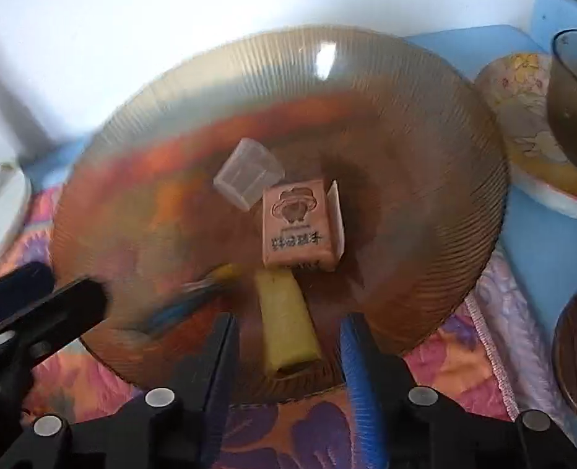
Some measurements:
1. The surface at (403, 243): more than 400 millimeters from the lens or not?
Nope.
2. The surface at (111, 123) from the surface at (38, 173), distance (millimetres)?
About 205 millimeters.
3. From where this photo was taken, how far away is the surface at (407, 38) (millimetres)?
About 376 millimeters.
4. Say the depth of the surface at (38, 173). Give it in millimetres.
About 380 millimeters.
